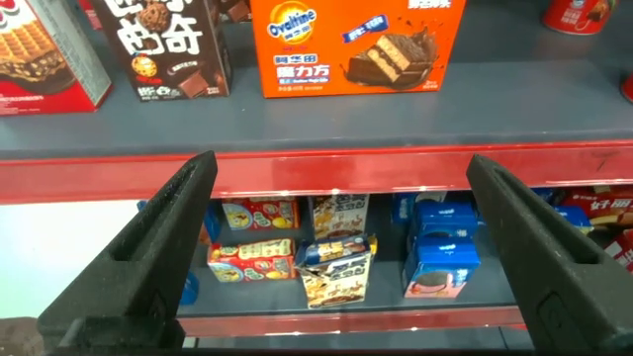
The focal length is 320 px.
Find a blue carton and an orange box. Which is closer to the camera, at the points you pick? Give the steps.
Blue carton: pixel (440, 265), depth ≈ 51.2 cm
Orange box: pixel (350, 45), depth ≈ 28.0 cm
Comparison: 28.0 < 51.2
Answer: orange box
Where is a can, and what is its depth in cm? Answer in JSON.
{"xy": [575, 16], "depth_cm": 38.0}
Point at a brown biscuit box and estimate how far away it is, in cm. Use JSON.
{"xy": [163, 34], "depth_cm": 26.8}
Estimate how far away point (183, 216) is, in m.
0.095
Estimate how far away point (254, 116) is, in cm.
29.9
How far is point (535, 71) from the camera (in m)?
0.346
